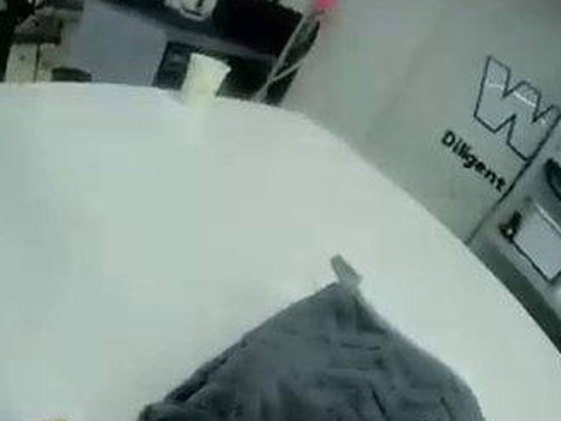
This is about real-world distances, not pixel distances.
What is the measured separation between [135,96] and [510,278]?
8.051ft

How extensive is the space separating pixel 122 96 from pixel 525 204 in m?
2.192

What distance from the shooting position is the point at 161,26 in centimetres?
177.7

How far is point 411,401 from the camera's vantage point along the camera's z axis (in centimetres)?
17.2

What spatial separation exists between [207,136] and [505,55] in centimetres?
237.2

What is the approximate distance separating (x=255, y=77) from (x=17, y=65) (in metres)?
1.938

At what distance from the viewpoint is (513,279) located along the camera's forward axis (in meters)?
2.064

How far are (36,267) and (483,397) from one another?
454 mm

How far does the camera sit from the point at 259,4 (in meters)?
3.053

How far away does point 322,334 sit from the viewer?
196 millimetres

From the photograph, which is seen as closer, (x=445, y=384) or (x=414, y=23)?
(x=445, y=384)

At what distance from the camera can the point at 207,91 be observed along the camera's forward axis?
591 millimetres

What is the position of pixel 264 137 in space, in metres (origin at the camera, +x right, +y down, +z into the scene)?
(-0.026, -0.129, 0.633)

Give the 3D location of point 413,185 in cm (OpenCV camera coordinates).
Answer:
(93.5, -19.5, 243.1)

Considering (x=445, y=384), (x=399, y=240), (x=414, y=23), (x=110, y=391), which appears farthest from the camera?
(x=414, y=23)

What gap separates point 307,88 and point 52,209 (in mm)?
2474

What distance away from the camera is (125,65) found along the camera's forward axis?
6.416ft

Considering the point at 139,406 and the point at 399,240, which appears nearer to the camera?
the point at 139,406

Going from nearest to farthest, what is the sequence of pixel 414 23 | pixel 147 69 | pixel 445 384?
pixel 445 384
pixel 147 69
pixel 414 23

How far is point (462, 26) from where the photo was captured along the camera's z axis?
6.572 feet

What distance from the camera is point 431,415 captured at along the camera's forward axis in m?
0.165

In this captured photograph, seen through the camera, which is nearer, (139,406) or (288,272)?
(139,406)

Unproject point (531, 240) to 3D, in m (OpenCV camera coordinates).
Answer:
(1.465, 0.106, 1.729)
